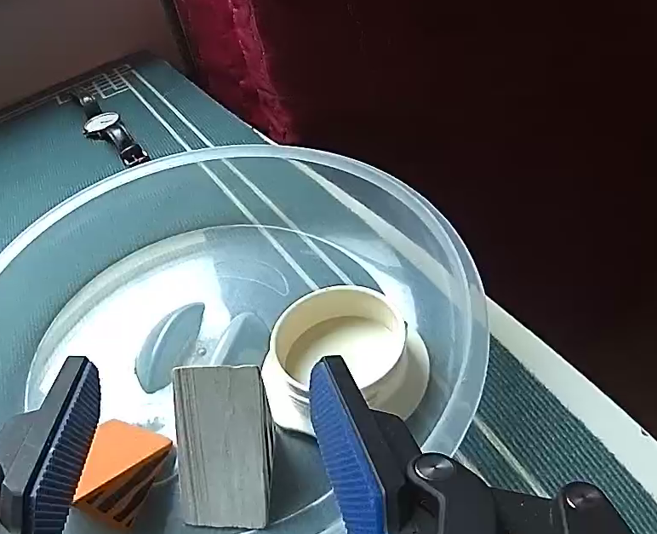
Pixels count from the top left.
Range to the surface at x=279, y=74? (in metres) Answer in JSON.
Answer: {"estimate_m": 0.347}
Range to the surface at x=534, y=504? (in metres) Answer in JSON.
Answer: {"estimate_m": 0.078}
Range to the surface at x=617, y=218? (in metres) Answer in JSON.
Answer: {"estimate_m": 0.763}
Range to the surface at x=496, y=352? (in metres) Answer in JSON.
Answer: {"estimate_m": 0.212}
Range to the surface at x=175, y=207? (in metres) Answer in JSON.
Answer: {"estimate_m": 0.283}
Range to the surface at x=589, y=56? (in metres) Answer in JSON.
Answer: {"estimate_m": 0.517}
